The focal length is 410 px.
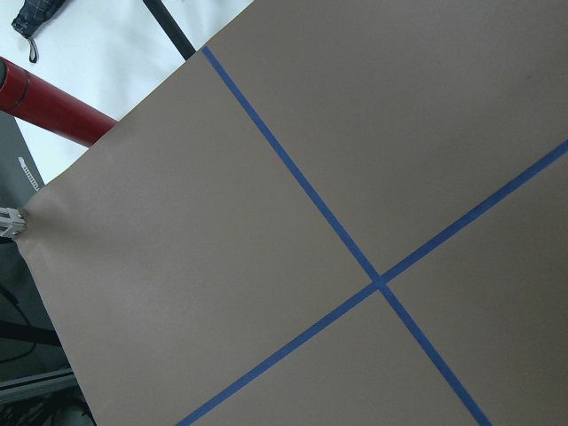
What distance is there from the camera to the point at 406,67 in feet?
1.57

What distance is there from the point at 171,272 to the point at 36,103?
0.949 feet

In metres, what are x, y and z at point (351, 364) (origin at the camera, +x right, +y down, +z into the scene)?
(0.072, 0.159, 0.440)

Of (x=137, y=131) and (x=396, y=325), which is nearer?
(x=396, y=325)

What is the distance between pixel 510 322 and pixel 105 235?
505 mm

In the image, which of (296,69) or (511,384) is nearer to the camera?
(511,384)

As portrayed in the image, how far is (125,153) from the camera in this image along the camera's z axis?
1.921ft

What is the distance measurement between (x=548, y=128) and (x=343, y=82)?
22.6 centimetres

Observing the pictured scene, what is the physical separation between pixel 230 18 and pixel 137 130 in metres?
0.23

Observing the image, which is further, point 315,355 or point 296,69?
point 296,69

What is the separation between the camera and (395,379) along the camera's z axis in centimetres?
42.5

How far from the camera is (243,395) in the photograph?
0.47 m

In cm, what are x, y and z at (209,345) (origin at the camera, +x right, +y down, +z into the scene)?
(-8.9, 15.6, 49.5)

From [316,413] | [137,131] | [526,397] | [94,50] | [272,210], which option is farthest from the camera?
[94,50]

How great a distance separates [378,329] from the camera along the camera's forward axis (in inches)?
17.25

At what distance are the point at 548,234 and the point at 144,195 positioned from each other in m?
0.48

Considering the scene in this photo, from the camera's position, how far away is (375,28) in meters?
0.50

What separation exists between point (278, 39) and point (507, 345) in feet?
1.45

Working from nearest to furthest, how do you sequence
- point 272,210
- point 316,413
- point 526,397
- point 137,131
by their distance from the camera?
point 526,397 < point 316,413 < point 272,210 < point 137,131

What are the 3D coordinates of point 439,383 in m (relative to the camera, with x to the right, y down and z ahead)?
(0.155, 0.168, 0.411)

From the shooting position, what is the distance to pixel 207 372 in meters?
0.49

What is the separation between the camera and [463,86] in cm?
45.4

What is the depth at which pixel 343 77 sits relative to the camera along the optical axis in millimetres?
501
